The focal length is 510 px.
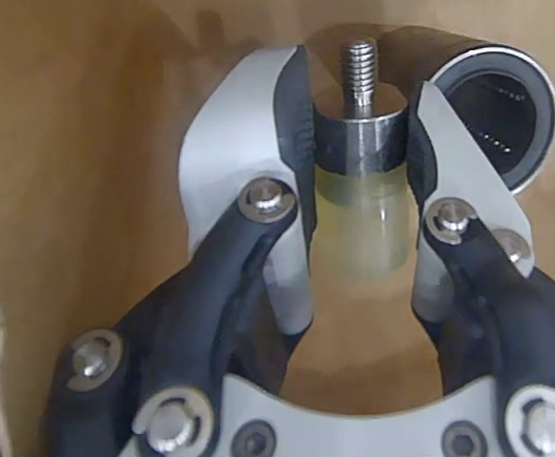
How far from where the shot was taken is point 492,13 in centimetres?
20.1

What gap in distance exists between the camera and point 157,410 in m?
0.073

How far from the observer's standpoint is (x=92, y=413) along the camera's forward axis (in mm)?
79

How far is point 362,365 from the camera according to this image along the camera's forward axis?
0.287m

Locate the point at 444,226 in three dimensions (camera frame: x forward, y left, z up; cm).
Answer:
(9.0, -3.0, 0.0)

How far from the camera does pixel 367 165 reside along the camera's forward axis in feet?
0.376

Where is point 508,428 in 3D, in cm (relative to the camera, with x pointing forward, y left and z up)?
(6.5, -2.8, -2.5)

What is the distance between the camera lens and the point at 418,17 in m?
0.201

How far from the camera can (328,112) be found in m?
0.113

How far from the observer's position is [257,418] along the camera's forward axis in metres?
0.071
